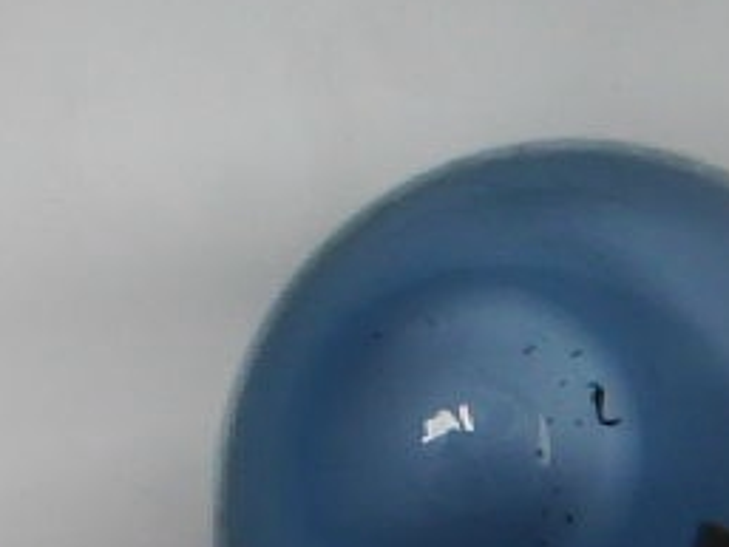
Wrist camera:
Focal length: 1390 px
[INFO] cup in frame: Yes.
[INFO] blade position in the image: Not in view.
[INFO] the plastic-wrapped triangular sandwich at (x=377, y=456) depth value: No plastic-wrapped triangular sandwich in view.
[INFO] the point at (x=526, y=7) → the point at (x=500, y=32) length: 0.6 centimeters.
